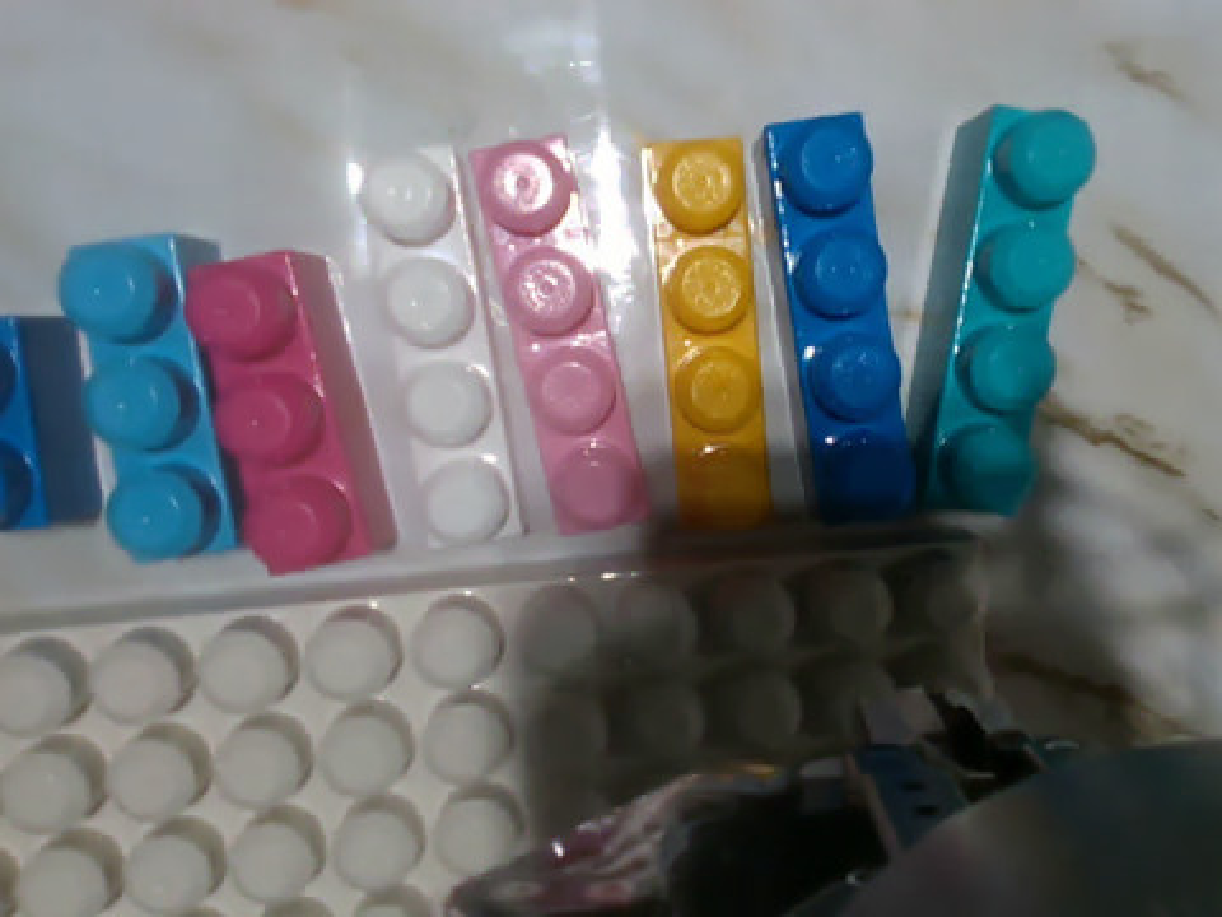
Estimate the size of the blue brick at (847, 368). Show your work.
True size ≈ 12.1 cm
Edges: (813, 121), (868, 520)
Size in the image = √((868 − 813)² + (520 − 121)²) = 403 px
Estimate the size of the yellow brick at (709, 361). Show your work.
True size ≈ 12.2 cm
Edges: (691, 140), (724, 529)
Size in the image = √((724 − 691)² + (529 − 140)²) = 390 px
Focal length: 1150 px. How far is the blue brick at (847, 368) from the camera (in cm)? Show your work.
Distance = focal length × true size / size in the image = 1150 × 12.1 / 403 = 34.5 cm
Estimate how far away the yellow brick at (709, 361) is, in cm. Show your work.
Distance = focal length × true size / size in the image = 1150 × 12.2 / 390 = 36.0 cm
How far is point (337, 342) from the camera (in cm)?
36.8
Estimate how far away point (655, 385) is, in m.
0.393
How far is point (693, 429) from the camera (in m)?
0.373
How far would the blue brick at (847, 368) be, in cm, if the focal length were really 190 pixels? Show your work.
Distance = focal length × true size / size in the image = 190 × 12.1 / 403 = 5.7 cm
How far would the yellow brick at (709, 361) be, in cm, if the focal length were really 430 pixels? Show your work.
Distance = focal length × true size / size in the image = 430 × 12.2 / 390 = 13.5 cm
